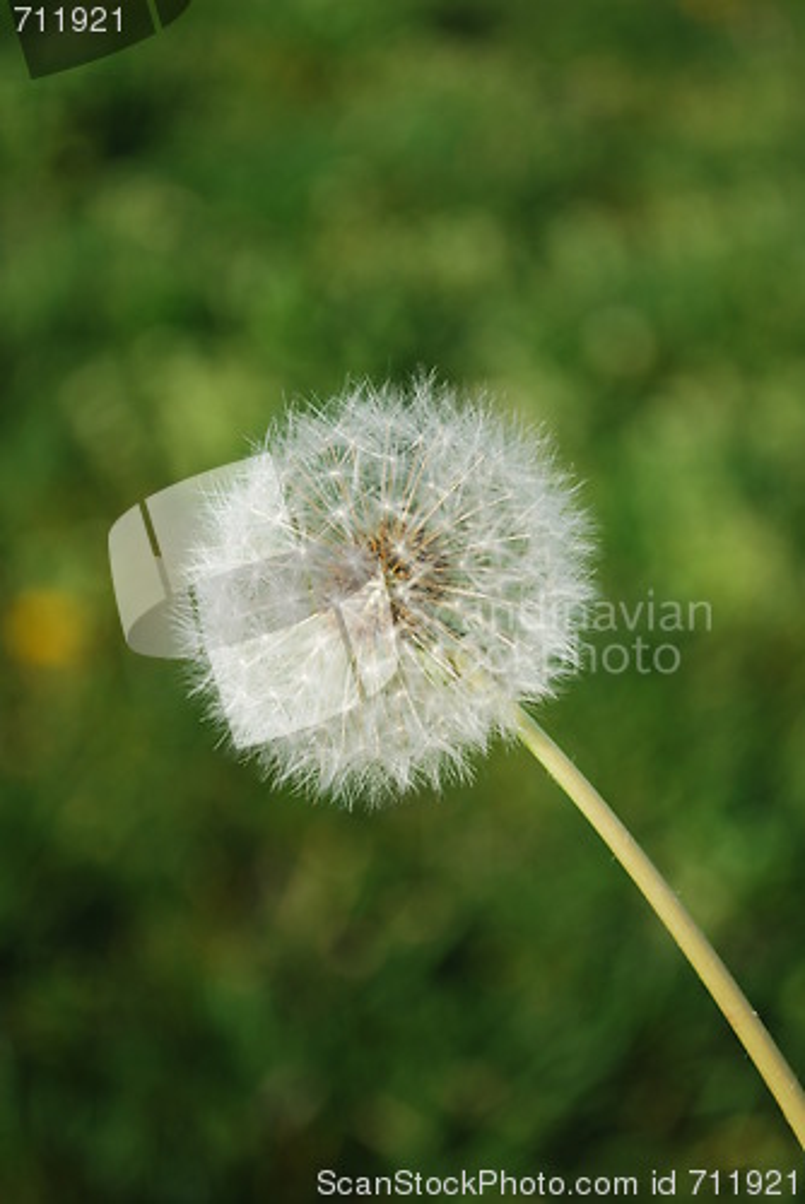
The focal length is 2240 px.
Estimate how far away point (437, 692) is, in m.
0.233
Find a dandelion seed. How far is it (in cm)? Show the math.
Pixel: (415, 586)
Endpoints: (266, 769), (507, 422)
Apparent size = √((507 - 266)² + (769 - 422)²) = 422 px
True size ≈ 4.5 cm
Distance = focal length · true size / apparent size = 2240 · 4.5 / 422 = 23.9 cm
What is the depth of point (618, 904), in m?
0.320
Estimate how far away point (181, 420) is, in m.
0.344
